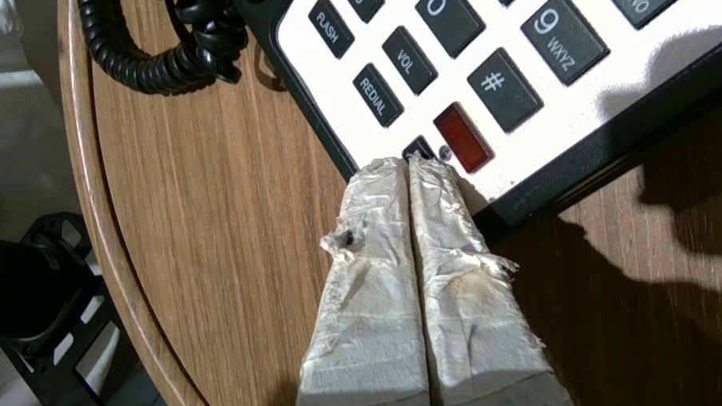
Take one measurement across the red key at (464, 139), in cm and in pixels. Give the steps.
Physical size ≈ 1.5 cm
Endpoints: (445, 111), (482, 166)
Size in the image = √((482 − 445)² + (166 − 111)²) = 66 px
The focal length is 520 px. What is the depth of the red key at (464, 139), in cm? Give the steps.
Depth = focal length × physical size ÷ size in the image = 520 × 1.5 ÷ 66 = 11.8 cm
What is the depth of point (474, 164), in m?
0.113
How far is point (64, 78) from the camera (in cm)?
26.2
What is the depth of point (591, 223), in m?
0.138
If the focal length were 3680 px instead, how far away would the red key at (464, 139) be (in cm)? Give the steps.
Depth = focal length × physical size ÷ size in the image = 3680 × 1.5 ÷ 66 = 83.6 cm
